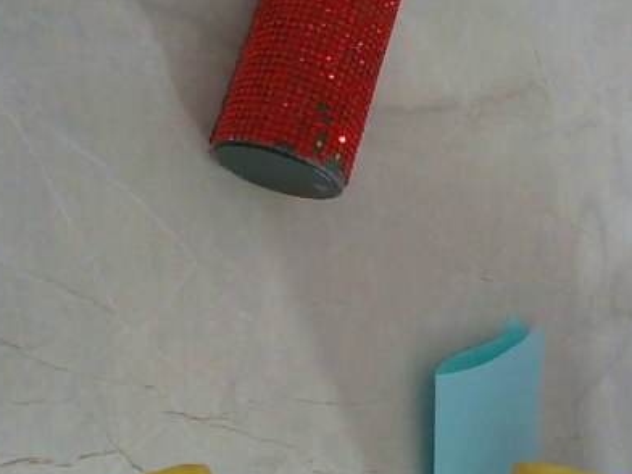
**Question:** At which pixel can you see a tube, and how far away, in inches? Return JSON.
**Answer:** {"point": [324, 13], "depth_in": 6.7}

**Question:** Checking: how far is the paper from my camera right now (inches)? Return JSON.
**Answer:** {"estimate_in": 10.9}

